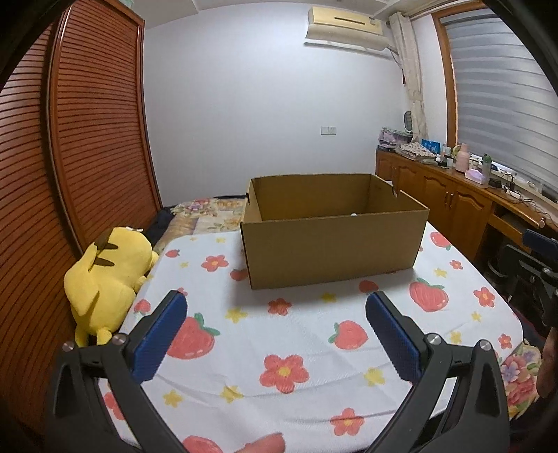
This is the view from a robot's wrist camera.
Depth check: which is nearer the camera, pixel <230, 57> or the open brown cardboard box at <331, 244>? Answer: the open brown cardboard box at <331, 244>
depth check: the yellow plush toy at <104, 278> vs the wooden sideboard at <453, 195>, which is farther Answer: the wooden sideboard
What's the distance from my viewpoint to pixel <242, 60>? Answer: 1.57 metres
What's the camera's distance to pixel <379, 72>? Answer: 1.69 metres
